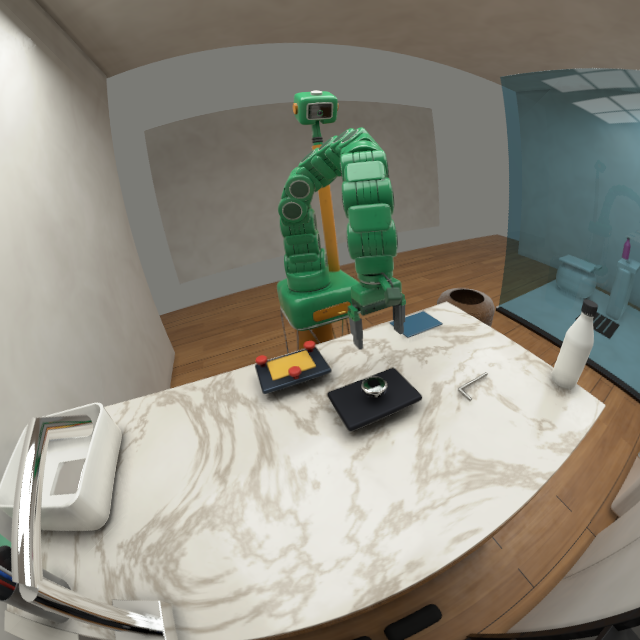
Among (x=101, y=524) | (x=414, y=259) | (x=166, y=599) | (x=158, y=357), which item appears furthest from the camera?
(x=414, y=259)

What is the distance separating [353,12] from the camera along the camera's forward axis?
116.6 centimetres

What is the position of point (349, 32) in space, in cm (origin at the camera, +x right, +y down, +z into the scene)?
(25.1, -244.6, 149.2)

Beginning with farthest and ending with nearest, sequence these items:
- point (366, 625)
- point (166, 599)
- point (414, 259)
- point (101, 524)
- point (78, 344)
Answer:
point (414, 259), point (78, 344), point (366, 625), point (101, 524), point (166, 599)

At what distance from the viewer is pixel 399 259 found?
12.902 feet

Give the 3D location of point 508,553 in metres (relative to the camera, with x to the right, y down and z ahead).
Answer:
(0.788, 0.977, 0.695)

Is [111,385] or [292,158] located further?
[292,158]

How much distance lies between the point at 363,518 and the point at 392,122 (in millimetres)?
5910

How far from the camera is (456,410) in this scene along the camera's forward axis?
487 millimetres

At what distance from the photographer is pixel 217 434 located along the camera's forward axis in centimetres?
51.4

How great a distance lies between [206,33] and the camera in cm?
117.3

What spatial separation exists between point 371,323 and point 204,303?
86.19 inches

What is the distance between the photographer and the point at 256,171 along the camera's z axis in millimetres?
4069

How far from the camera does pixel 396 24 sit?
1.317 m

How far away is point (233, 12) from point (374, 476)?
8.088 feet

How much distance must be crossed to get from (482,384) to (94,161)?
2.249m

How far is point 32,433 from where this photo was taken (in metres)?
0.175

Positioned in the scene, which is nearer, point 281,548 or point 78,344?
point 281,548

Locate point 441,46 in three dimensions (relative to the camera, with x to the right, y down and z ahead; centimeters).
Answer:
(118.0, -265.5, 162.1)

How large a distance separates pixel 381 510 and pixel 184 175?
4.758m

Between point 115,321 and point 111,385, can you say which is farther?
point 115,321

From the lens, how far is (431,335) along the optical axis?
0.720m

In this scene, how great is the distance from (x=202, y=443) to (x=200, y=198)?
4.413m
